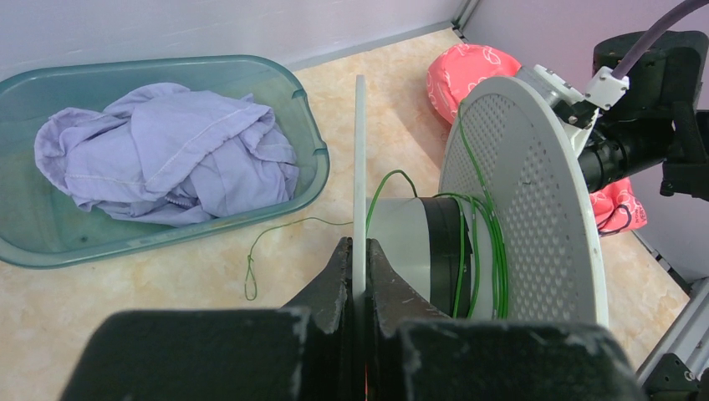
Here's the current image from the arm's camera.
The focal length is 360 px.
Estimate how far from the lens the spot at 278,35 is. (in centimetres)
Somewhere near 59.8 cm.

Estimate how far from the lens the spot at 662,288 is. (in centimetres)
Somewhere near 63.0 cm.

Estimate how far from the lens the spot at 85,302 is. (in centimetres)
Somewhere near 40.0 cm.

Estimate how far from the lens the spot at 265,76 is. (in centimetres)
Somewhere near 52.2 cm.

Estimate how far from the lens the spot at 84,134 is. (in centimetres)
Somewhere near 41.4 cm.

